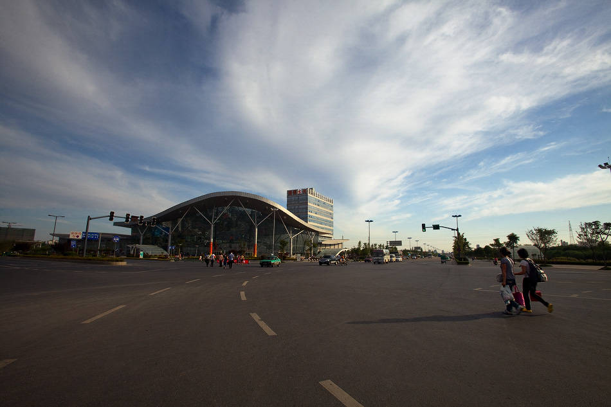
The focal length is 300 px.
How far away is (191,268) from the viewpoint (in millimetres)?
31219

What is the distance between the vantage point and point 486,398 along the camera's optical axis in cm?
313

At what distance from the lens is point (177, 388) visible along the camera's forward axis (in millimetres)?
3361

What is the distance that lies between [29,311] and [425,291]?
1278 centimetres

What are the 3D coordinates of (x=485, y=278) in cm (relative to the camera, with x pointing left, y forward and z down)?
(-1133, 1886, 473)

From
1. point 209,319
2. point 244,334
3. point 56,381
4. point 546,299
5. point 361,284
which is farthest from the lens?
point 361,284

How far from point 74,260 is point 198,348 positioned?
143ft

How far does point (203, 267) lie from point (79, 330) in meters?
28.9

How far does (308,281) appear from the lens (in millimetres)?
17047

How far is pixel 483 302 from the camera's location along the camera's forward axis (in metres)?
9.41

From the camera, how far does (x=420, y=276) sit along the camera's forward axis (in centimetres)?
2075

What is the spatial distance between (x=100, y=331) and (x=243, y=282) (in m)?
10.3

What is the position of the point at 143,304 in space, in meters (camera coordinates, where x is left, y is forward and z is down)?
(4.76, 8.84, 2.97)

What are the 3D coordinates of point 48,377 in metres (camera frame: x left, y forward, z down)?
(3.12, 3.65, 2.11)

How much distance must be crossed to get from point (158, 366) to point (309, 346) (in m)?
2.20

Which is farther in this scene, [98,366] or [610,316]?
[610,316]

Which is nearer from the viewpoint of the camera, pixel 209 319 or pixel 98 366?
pixel 98 366

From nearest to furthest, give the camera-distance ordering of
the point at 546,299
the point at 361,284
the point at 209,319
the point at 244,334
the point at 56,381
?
1. the point at 56,381
2. the point at 244,334
3. the point at 209,319
4. the point at 546,299
5. the point at 361,284

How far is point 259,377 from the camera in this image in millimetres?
3658

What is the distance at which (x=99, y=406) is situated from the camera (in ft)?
9.77

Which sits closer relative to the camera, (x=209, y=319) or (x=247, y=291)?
(x=209, y=319)

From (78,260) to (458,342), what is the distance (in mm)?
45505

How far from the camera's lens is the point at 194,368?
12.9 feet
